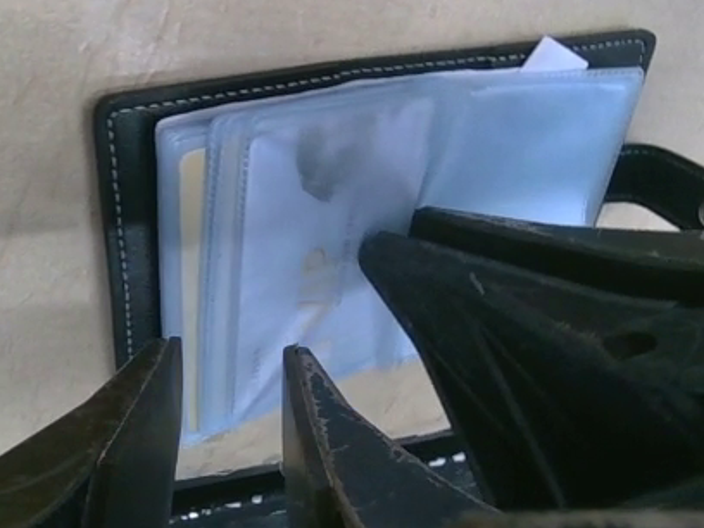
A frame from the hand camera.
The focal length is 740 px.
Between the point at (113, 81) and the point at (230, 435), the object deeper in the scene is the point at (230, 435).
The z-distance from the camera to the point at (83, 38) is 14.0 cm.
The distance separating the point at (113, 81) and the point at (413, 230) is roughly 8.9 cm.
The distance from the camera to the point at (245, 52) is 16.0 cm.
